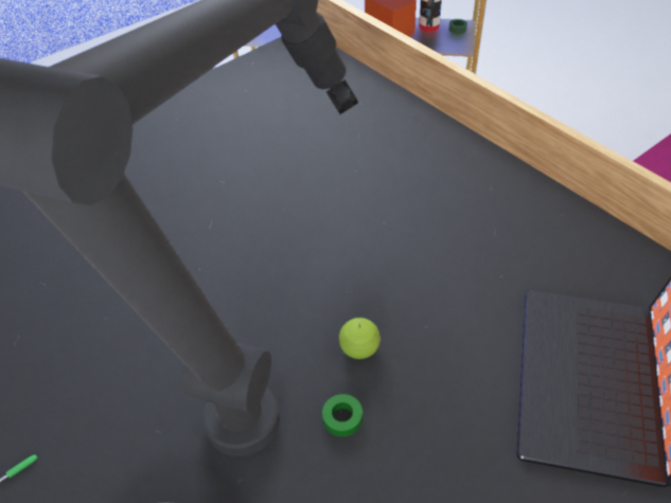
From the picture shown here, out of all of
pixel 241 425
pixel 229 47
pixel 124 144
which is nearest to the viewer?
pixel 124 144

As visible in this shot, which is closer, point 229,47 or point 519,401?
point 229,47

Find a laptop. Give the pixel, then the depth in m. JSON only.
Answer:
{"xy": [629, 380], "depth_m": 0.992}

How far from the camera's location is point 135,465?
0.95m

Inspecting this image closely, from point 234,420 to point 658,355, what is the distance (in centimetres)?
65.2

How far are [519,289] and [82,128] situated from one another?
0.87 m

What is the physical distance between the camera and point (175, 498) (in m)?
0.92

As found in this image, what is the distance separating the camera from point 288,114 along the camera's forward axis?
1.47 metres

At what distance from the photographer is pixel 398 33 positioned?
1.47m

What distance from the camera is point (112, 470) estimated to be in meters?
0.95

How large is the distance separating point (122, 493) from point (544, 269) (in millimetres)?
770

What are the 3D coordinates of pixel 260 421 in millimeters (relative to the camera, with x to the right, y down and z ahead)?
(-108, 245, 951)

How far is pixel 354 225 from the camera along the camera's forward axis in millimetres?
1246

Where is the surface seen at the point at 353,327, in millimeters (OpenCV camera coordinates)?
(28, 119, 1022)

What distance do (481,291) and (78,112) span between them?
0.85 m

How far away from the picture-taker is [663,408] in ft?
3.10

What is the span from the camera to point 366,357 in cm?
103.2
